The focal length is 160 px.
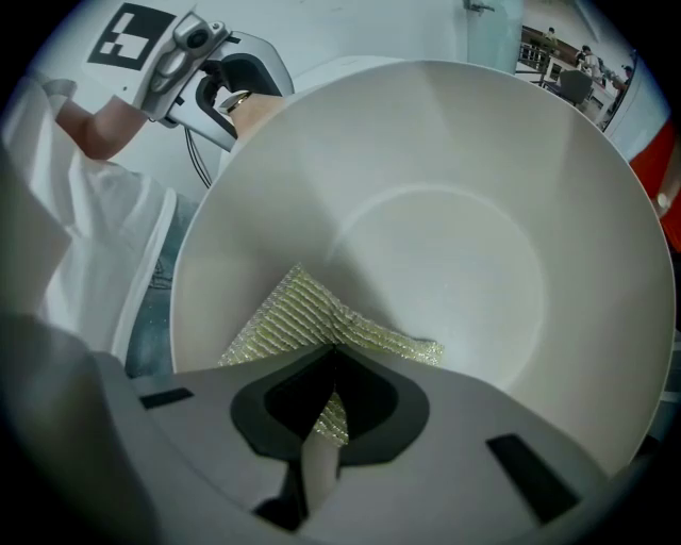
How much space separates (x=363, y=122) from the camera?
4.17 inches

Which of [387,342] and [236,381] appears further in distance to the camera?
[387,342]

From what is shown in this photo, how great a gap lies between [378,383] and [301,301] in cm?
8.1

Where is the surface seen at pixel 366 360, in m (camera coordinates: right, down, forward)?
(0.015, 0.050, 0.078)

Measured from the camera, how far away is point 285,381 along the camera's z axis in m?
0.061

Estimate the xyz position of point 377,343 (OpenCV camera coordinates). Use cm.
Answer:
(2.9, 5.9, 11.4)

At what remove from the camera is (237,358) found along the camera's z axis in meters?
0.105

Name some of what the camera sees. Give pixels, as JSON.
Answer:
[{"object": "yellow-green mesh scrubber", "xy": [303, 320]}]

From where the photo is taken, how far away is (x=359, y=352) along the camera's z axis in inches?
3.47

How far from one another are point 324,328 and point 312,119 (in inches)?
6.59

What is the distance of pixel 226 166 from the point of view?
0.089m

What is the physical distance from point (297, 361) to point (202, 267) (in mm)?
90

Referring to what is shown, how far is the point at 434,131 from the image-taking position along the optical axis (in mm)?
98

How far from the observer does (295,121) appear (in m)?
0.099

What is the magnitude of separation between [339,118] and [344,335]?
0.574 feet

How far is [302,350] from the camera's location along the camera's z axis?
0.095 meters

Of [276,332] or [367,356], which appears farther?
[276,332]

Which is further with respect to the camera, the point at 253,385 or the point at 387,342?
the point at 387,342
